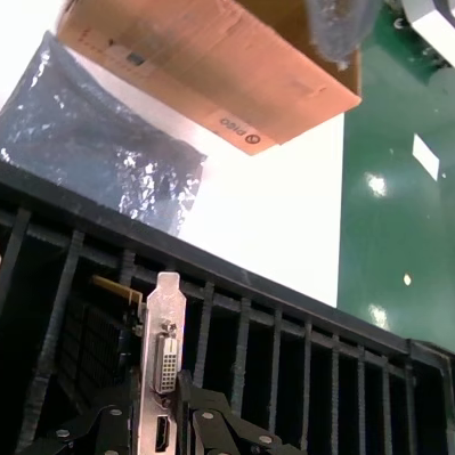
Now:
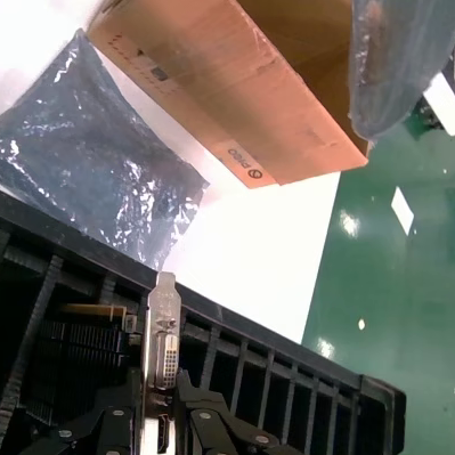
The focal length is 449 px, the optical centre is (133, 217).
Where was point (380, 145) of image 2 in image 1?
[387, 95]
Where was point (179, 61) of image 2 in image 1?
[150, 40]
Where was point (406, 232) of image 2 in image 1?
[434, 178]
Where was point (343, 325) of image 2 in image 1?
[389, 282]
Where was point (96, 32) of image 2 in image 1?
[64, 32]
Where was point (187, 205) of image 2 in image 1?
[189, 181]
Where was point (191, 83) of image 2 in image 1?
[166, 61]
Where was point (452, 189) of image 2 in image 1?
out of view
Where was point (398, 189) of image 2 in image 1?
[417, 137]
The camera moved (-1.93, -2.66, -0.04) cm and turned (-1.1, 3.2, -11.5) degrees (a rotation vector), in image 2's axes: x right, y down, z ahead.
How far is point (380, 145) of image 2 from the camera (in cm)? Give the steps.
Match in image 1: (387, 95)
Lens distortion: small
Without the rotation = (387, 95) rotated by (1.1, -3.2, 11.5) degrees = (375, 139)
Disparity in y = 139 - 145 = -6 px, too small to triangulate
Depth by eye ≈ 264.4 cm
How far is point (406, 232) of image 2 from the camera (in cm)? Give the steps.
Match in image 1: (434, 178)
Lens distortion: small
Without the rotation = (434, 178) rotated by (1.1, -3.2, 11.5) degrees = (402, 227)
Disparity in y = 227 - 232 = -5 px, too small to triangulate
Depth by eye ≈ 271.5 cm
